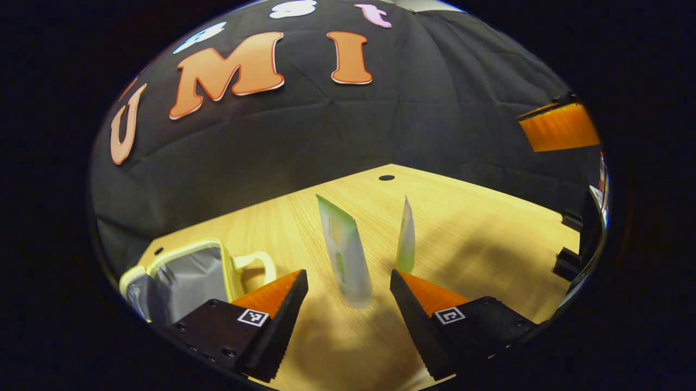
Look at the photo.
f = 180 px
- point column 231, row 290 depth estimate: 0.145 m.
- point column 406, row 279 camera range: 0.115 m.
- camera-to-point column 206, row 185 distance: 0.437 m.
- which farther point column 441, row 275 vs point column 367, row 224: Point column 367, row 224.
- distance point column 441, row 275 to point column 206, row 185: 0.675 m.
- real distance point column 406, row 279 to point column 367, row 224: 0.245 m.
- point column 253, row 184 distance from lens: 0.525 m.
